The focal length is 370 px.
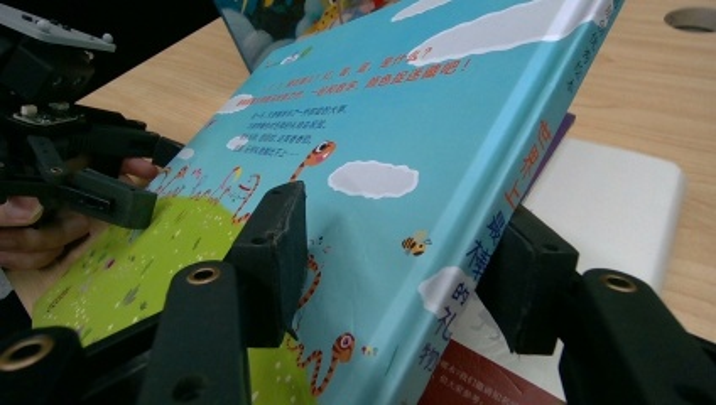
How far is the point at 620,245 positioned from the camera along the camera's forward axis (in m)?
0.162

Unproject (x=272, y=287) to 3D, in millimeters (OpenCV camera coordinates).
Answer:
(-17, 17, 74)

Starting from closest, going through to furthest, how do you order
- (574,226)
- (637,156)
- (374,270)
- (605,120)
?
1. (374,270)
2. (574,226)
3. (637,156)
4. (605,120)

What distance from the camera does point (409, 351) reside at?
0.235 feet

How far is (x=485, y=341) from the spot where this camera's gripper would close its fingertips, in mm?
70

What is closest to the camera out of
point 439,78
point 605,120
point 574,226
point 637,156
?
point 439,78

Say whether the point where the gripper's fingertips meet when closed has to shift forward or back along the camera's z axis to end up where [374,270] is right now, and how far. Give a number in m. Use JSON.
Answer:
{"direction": "back", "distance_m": 0.028}

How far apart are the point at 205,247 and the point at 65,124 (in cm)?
15.5

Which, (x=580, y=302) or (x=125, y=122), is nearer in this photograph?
(x=580, y=302)

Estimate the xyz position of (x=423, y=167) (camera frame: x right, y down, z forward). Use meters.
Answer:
(0.017, -0.009, 0.095)

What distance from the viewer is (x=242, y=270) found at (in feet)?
0.239

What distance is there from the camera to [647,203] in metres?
0.173

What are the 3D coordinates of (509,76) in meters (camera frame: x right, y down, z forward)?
(0.040, -0.033, 0.096)

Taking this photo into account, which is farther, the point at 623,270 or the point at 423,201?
the point at 623,270

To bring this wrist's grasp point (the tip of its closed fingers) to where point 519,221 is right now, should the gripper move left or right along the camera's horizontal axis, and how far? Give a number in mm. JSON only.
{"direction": "right", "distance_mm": 28}

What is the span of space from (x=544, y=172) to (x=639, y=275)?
66mm

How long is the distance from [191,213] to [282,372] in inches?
5.51

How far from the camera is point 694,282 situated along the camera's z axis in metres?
0.182

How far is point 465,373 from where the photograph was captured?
13.8cm

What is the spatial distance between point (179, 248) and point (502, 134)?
0.514ft

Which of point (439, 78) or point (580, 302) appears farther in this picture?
point (439, 78)

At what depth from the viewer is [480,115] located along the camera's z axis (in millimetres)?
94

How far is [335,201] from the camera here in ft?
0.368

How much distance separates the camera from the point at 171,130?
36.2 cm

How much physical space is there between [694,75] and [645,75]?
3.1cm

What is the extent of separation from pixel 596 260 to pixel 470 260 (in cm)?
11.5

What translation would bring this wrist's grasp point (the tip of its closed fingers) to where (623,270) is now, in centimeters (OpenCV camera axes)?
(10.5, 2.0, 4.2)
